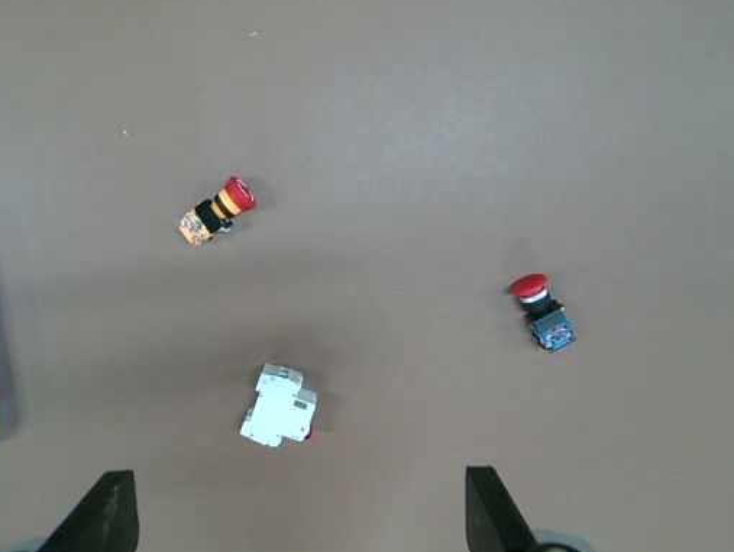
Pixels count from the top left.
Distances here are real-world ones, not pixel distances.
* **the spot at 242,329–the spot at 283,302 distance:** 5 cm
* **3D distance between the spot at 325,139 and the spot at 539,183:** 23 cm
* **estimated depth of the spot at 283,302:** 60 cm
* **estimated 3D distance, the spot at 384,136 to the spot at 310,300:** 19 cm
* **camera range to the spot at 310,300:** 60 cm
